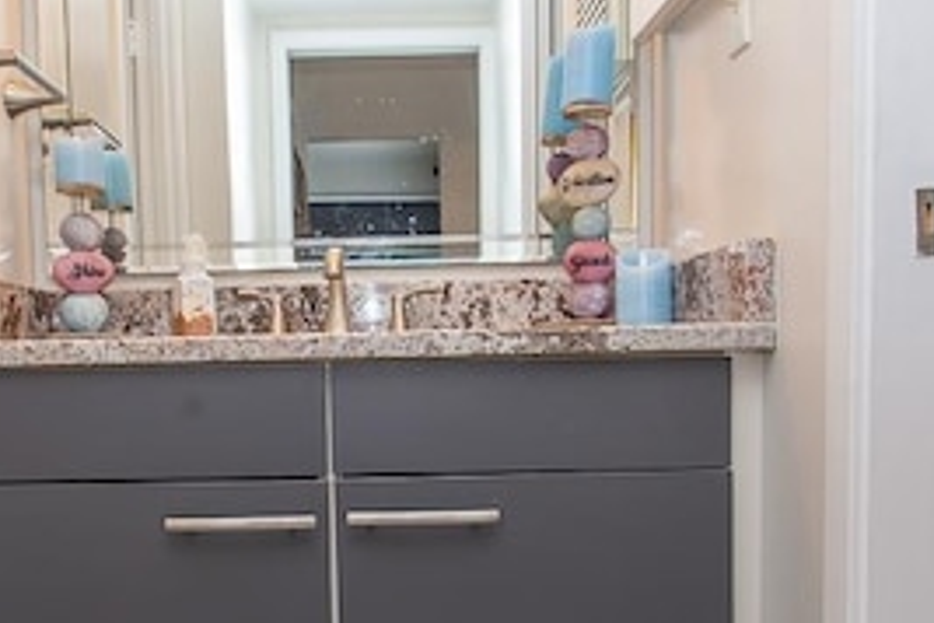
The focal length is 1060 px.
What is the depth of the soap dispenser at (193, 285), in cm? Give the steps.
Opposite edges: (194, 233), (196, 336)
Real span ≈ 16.4 cm
Apparent span = sqrt((196 - 194)^2 + (336 - 233)^2) = 103 px
Distance from the camera = focal length * real span / apparent span = 1060 * 16.4 / 103 = 168.8 cm
